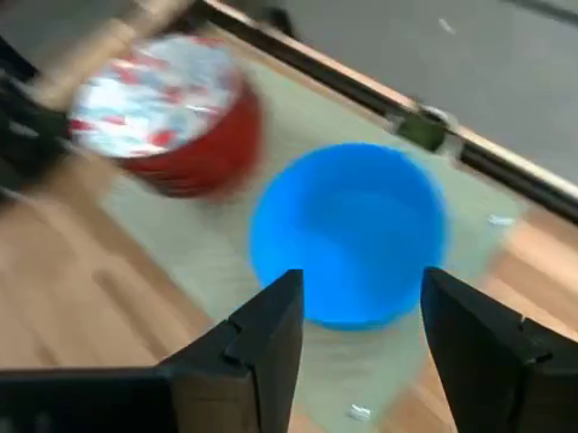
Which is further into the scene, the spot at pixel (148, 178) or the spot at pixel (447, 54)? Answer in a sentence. That's the spot at pixel (447, 54).
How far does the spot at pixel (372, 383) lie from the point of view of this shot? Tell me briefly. Maybe 0.259 metres.
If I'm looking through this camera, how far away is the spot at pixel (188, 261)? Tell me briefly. Roughly 0.340 metres from the viewpoint.
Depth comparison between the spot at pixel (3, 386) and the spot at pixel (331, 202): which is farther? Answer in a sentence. I think the spot at pixel (331, 202).
